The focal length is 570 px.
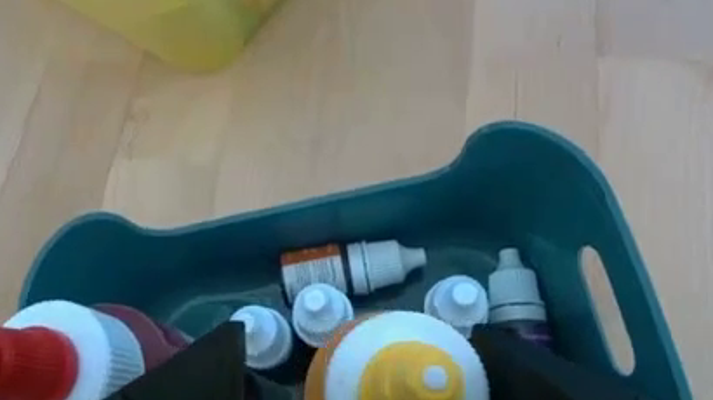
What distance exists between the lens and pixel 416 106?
0.741ft

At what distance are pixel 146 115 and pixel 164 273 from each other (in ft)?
0.289

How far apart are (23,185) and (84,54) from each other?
6.7 cm

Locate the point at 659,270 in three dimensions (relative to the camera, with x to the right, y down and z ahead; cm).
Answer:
(10.0, 2.4, 19.3)

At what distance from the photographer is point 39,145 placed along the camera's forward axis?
0.233 meters

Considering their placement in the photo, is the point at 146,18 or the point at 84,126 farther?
the point at 84,126

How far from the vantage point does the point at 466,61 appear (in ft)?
0.763

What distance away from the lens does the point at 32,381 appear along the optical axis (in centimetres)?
8.5

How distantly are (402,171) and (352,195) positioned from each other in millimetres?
49

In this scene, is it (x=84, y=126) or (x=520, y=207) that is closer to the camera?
(x=520, y=207)

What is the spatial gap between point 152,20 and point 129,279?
0.328ft

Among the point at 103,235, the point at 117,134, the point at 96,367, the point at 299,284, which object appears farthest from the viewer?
the point at 117,134

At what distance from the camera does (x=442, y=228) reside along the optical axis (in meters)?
0.186

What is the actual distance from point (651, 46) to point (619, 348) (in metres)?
0.118

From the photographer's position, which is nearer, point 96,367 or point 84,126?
point 96,367

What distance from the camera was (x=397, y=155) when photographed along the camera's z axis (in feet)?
0.715

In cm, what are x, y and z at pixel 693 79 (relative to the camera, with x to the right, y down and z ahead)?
(12.3, -4.4, 22.2)

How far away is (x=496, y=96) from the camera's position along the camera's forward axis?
22.5 centimetres

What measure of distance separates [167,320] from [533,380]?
0.454 ft

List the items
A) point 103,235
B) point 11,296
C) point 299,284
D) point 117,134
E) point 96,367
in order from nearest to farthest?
point 96,367 < point 103,235 < point 299,284 < point 11,296 < point 117,134

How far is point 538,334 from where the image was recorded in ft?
0.569

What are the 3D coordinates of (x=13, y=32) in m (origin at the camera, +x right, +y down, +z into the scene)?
(-0.164, -0.080, 0.261)

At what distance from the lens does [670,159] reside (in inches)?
8.25
